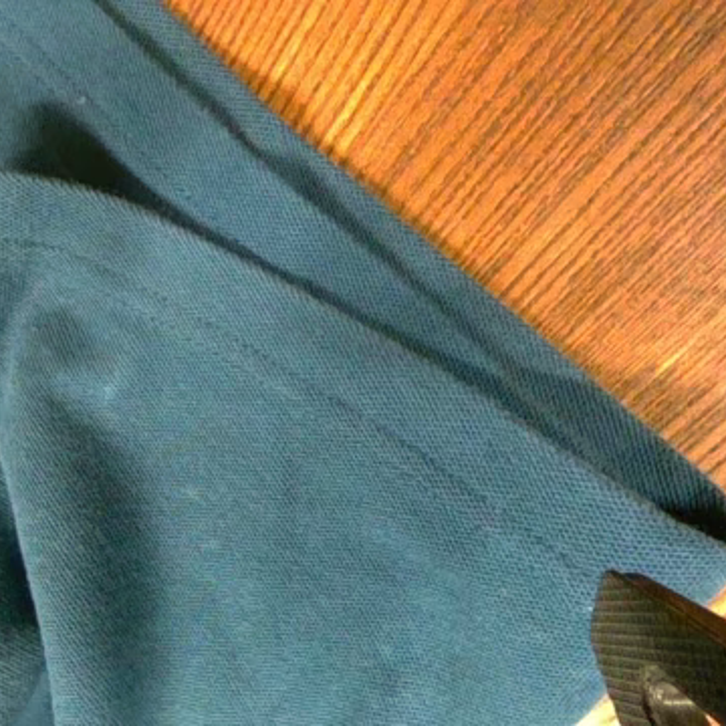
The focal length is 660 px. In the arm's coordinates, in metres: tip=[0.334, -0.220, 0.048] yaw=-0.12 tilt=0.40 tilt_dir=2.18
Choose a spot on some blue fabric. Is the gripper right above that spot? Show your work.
Blue fabric: pixel (293, 487)
Going straight down, the gripper lands at: (363, 483)
Offset right in the picture ≈ -0.016 m
Offset up in the picture ≈ -0.003 m
Picture right, in the arm's axes = (cos(yaw), sin(yaw)) = (cos(-0.12), sin(-0.12)) = (0.993, -0.120)
Picture up, in the arm's axes = (-sin(yaw), cos(yaw)) = (0.120, 0.993)
Move = offset right × picture right + offset up × picture up = -0.016 × (0.993, -0.120) + (-0.003) × (0.120, 0.993) = (-0.016, -0.001) m
New position = tip + move = (0.334, -0.220) + (-0.016, -0.001) = (0.318, -0.221) m
Distance to move = √((-0.016)² + (-0.001)²) = 0.016 m
Lined up (within 0.02 m)? 0.016 < 0.02, so yes
